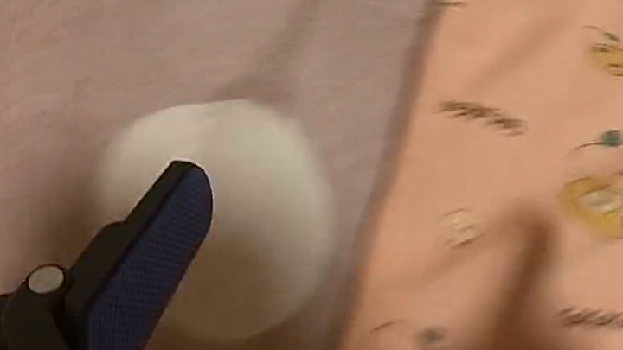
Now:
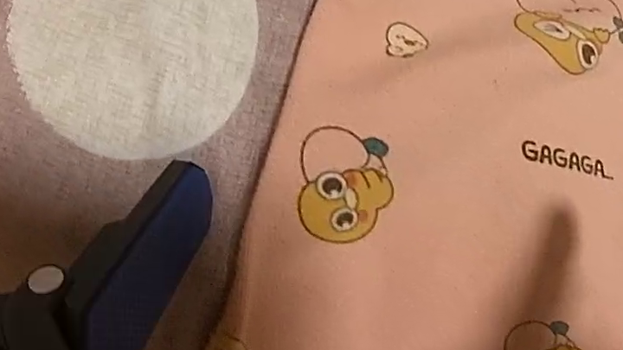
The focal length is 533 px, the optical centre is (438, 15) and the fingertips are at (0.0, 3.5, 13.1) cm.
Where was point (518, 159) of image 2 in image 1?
[555, 327]
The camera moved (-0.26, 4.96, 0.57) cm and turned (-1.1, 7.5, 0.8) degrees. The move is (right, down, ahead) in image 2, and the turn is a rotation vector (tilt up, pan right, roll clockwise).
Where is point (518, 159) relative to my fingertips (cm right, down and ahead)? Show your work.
Same point in image 1: (555, 327)
Lens distortion: too large to triangulate
Depth ≈ 13.1 cm
Right of the camera ≈ 2.0 cm
Down from the camera ≈ 3.7 cm
From the fingertips = (right, down, depth) − fingertips = (2.0, 3.7, 13.1) − (0.0, 3.5, 13.1) = (2.0, 0.2, 0.0) cm
Between the fingers? maybe
